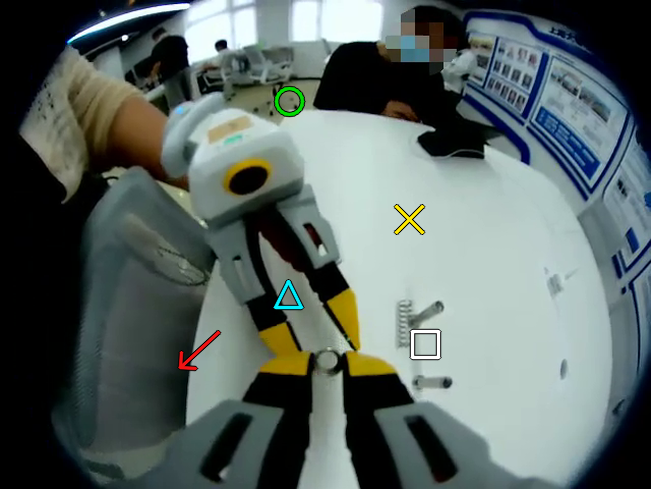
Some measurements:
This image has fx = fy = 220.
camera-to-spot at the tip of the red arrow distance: 20 centimeters
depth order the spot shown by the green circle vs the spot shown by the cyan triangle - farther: The spot shown by the green circle
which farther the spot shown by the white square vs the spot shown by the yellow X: The spot shown by the yellow X
